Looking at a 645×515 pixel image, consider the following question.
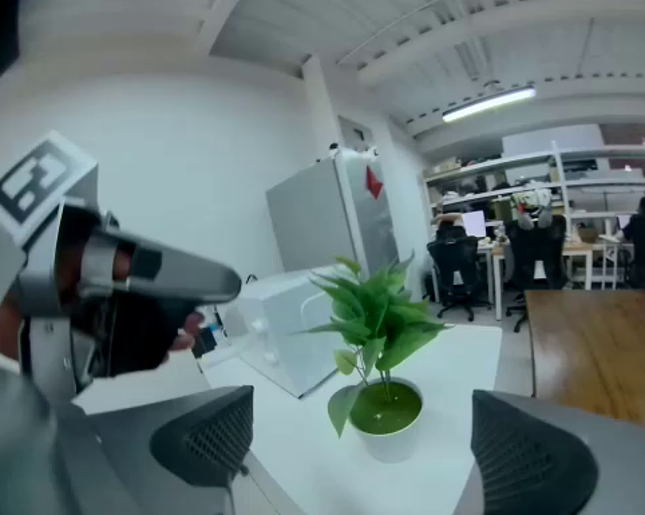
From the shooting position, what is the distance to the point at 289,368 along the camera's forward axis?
37.6 centimetres

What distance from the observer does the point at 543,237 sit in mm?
996

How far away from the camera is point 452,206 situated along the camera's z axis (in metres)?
2.795

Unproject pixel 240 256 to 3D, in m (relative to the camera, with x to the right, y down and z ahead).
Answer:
(-0.458, -0.014, 1.122)

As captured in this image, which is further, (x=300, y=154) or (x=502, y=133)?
(x=502, y=133)

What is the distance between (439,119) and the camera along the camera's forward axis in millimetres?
2612

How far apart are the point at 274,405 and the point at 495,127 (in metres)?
4.068

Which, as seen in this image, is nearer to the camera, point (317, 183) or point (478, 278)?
point (317, 183)

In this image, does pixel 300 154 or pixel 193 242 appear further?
pixel 300 154

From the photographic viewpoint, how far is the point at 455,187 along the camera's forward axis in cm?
290.6

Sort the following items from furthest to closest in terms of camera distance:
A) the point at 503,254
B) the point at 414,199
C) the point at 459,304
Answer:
the point at 414,199, the point at 459,304, the point at 503,254

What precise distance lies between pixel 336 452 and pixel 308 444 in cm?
5.5

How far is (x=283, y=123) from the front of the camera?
4.669ft

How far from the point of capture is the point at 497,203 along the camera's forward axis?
2.089 metres

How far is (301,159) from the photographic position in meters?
1.484

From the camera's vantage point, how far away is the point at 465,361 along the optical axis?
33.6cm

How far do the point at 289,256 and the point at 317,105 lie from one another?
132.8 centimetres

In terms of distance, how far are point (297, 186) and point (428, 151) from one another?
319.8 cm

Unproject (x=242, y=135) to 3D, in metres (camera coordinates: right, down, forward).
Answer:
(-0.521, -0.781, 1.221)

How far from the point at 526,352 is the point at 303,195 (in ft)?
6.286

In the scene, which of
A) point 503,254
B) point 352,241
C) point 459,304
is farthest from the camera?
point 459,304

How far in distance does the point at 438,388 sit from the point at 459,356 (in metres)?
0.119

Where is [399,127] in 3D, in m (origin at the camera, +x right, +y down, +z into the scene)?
(1.097, -2.045, 2.771)
